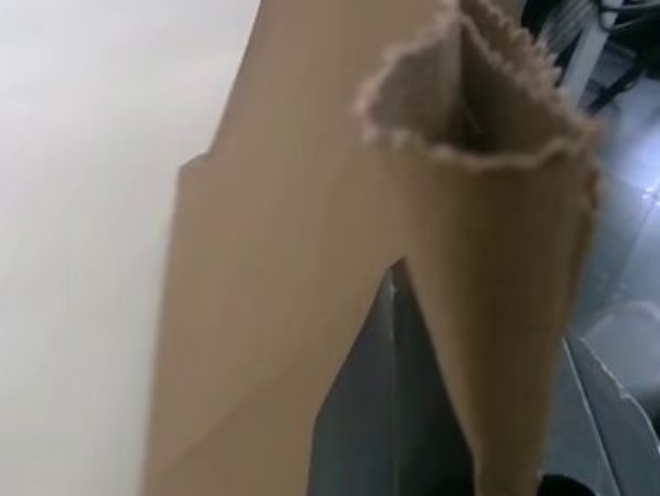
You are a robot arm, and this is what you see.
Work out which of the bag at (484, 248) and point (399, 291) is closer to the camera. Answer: bag at (484, 248)
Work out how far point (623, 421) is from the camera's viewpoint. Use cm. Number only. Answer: 6.7
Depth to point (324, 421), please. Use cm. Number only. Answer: 7.0
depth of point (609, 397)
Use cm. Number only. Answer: 6.9
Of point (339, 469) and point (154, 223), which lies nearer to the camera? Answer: point (339, 469)
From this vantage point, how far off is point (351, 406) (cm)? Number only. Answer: 6.8
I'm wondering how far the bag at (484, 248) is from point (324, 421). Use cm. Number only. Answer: 2.7
